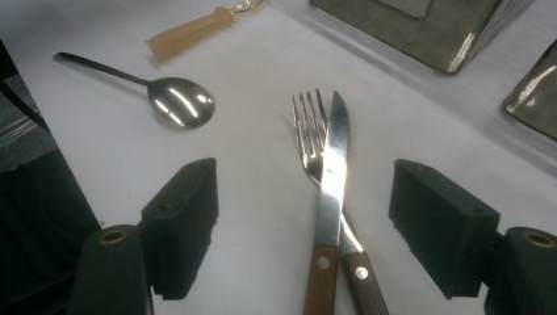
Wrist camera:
Looking through the camera, the knife located at 331,177 is about 17 cm away.
The depth of the fork located at 306,131 is 20 cm.
A string stretched from the point at 32,163 to the point at 403,246 would measure 34 cm.
The camera sees the point at 388,25 at a depth of 22 cm.
Depth comparison of the point at 32,163 and the point at 196,72: the farther is the point at 32,163.
From the camera's viewpoint, the farther of the point at 44,234 and the point at 403,246 is the point at 44,234.
In this image, the depth of the point at 428,64 is roughly 21 cm.
From the lens, the point at 340,50 is about 23 cm away.
